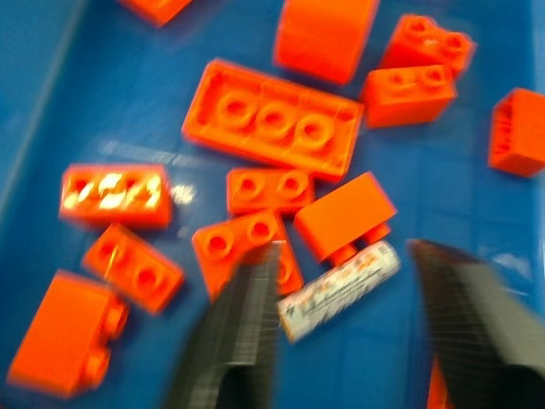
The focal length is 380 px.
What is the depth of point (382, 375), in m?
0.14
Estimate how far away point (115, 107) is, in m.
0.15
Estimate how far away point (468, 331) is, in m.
0.07
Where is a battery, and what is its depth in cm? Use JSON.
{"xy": [308, 308], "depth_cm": 13.2}
